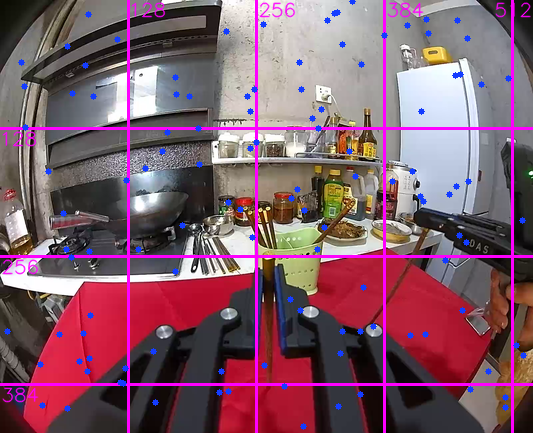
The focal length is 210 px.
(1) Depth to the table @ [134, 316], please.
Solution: 33.7 cm
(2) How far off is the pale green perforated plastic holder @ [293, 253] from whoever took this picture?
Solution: 39.4 cm
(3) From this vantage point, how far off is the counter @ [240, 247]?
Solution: 68.9 cm
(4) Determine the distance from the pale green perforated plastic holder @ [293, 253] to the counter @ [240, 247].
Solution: 32.7 cm
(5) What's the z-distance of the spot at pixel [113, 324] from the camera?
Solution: 30.1 cm
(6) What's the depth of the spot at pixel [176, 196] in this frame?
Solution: 75.2 cm
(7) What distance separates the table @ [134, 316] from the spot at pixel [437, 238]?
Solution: 122.9 cm
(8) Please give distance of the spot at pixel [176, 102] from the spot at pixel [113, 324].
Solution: 77.4 cm
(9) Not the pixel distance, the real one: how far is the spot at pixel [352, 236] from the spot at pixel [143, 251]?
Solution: 73.7 cm
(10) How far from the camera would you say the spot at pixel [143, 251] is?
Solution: 59.9 cm
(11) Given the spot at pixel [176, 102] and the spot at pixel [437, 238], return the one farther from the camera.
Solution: The spot at pixel [437, 238]
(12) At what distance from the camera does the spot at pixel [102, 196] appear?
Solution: 72.3 cm
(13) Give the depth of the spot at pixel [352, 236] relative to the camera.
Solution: 70.5 cm
